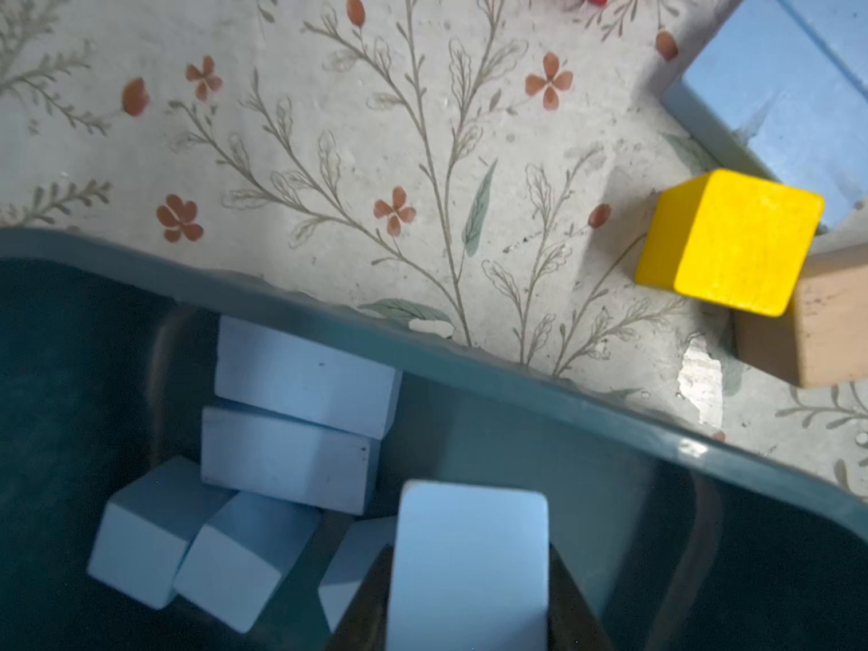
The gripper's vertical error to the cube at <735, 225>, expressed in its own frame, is 7 centimeters up.
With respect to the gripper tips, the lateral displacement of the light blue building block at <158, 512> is 10 centimeters left.
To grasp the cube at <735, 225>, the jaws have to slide right.
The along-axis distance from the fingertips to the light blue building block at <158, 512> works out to 3 centimeters.
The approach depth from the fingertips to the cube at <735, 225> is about 4 centimeters.
